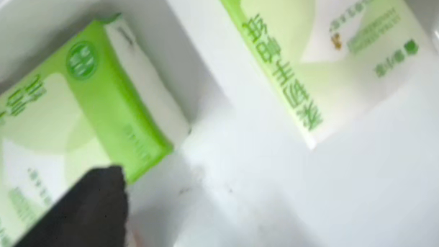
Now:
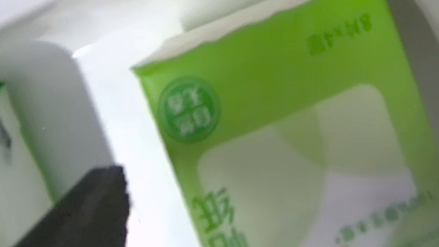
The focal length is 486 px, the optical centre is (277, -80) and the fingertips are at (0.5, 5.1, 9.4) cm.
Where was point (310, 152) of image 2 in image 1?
out of view
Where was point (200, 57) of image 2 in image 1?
out of view
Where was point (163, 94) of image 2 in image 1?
out of view
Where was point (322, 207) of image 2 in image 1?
[316, 12]
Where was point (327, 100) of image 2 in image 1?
out of view
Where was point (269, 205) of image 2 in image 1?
[286, 17]
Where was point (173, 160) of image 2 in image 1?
[225, 5]
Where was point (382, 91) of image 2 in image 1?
out of view
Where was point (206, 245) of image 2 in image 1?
[254, 51]
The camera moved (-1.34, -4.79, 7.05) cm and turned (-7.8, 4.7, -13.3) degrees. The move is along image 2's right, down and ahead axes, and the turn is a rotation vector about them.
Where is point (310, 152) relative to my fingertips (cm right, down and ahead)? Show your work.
In image 1: out of view, so can't triangulate
Estimated depth ≈ 10.0 cm
Right of the camera ≈ 0.7 cm
Down from the camera ≈ 4.5 cm
Offset = (right, down, depth) - fingertips = (0.7, 4.5, 10.0) - (0.5, 5.1, 9.4) = (0.2, -0.6, 0.6) cm
Is that point where the fingertips would close? maybe
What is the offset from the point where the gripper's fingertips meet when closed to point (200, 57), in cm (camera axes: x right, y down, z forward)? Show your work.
In image 1: out of view, so can't triangulate
Estimated depth ≈ 10.0 cm
Right of the camera ≈ -1.6 cm
Down from the camera ≈ 2.6 cm
Offset = (right, down, depth) - fingertips = (-1.6, 2.6, 10.0) - (0.5, 5.1, 9.4) = (-2.1, -2.5, 0.6) cm
Is that point where the fingertips would close? no
